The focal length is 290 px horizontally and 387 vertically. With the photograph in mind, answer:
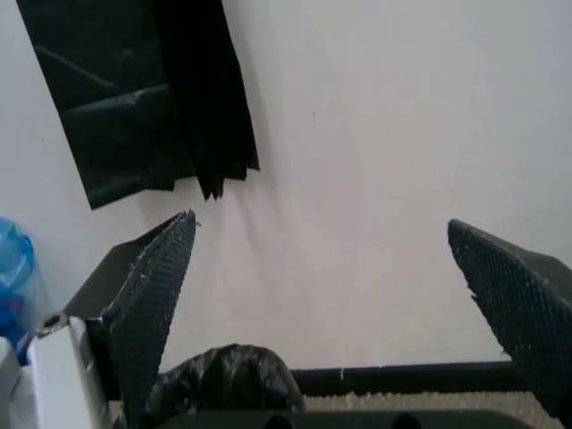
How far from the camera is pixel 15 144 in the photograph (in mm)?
554

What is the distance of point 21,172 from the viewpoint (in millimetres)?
572

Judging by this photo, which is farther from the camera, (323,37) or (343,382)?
(343,382)

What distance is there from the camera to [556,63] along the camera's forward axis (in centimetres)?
37.1

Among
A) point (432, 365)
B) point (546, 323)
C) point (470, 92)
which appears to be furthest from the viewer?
point (432, 365)

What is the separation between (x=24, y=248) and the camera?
0.601m

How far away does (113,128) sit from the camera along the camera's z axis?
437 millimetres

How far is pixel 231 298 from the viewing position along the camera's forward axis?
585 millimetres

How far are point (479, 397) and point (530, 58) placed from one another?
45.4 cm

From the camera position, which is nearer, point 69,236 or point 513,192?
point 513,192

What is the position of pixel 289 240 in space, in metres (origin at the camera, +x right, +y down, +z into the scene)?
(0.012, 0.034, 0.522)

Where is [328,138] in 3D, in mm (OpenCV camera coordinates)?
(72, -91, 453)

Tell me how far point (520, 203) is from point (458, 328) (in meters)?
0.196

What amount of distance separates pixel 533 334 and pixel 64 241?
748mm

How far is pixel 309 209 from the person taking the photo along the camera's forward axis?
0.496 m

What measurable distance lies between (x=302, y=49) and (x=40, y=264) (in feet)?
2.183

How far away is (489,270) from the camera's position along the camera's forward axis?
0.310ft

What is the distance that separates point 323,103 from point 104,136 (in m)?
0.332

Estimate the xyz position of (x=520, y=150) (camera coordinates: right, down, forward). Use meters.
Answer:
(0.343, -0.070, 0.411)

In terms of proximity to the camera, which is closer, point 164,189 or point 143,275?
point 143,275

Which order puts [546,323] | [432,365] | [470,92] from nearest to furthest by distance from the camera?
[546,323] < [470,92] < [432,365]

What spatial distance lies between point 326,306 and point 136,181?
375mm

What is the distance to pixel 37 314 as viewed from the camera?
26.51 inches
